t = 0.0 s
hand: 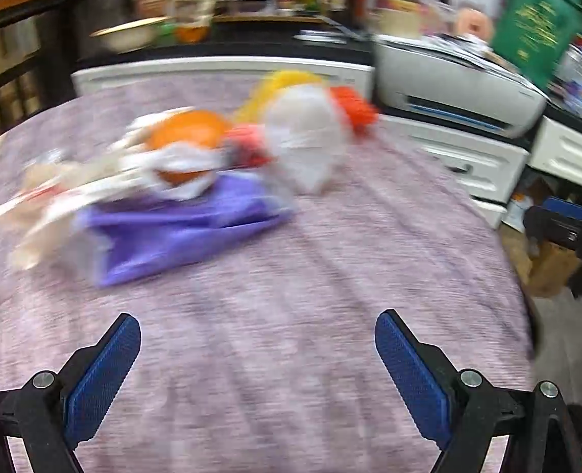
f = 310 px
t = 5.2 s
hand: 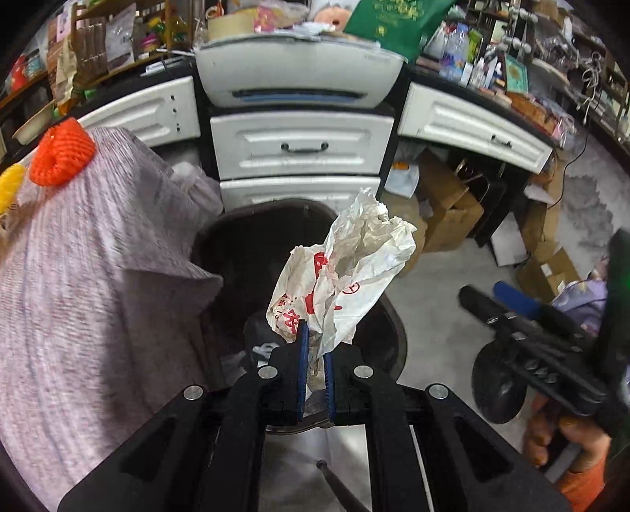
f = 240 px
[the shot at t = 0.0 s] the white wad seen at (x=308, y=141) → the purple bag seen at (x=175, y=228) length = 5 in
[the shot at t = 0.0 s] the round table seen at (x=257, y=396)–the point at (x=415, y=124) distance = 26 in
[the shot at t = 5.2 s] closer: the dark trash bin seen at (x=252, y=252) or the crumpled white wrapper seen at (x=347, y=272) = the crumpled white wrapper
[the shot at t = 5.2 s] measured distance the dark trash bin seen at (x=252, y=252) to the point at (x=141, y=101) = 17 in
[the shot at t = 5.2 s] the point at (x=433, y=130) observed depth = 20 in
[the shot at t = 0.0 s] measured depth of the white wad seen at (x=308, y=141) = 9 in
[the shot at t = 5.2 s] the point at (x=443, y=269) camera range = 39 in
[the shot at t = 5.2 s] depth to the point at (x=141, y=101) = 12 in
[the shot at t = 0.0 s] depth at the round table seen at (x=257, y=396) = 6 in
